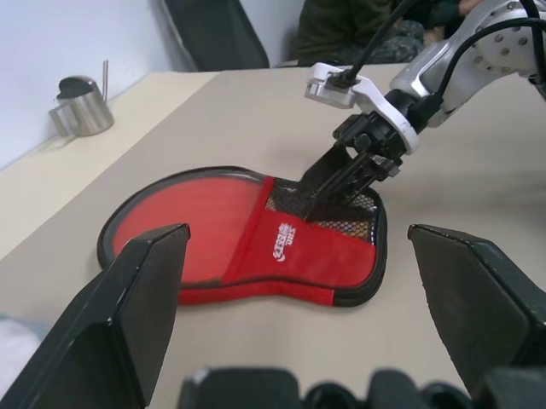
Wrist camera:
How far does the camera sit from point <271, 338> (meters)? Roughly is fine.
0.24m

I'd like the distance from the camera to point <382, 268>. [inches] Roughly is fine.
10in

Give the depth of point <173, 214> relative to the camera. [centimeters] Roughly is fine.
34cm

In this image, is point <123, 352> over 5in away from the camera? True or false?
false

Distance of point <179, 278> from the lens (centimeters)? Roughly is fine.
9cm

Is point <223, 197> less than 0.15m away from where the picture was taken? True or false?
false

